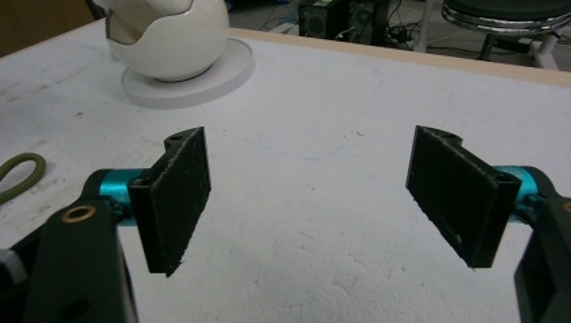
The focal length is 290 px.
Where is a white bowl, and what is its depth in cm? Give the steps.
Pixel: (177, 49)
Endpoints: (113, 51), (226, 34)
Span in the image = √((226 − 113)² + (51 − 34)²) = 114 px
Real span ≈ 12.0 cm
Depth = focal length × real span / span in the image = 290 × 12.0 / 114 = 30.5 cm
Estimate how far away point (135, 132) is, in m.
0.300
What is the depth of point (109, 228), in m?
0.063
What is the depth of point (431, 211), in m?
0.098
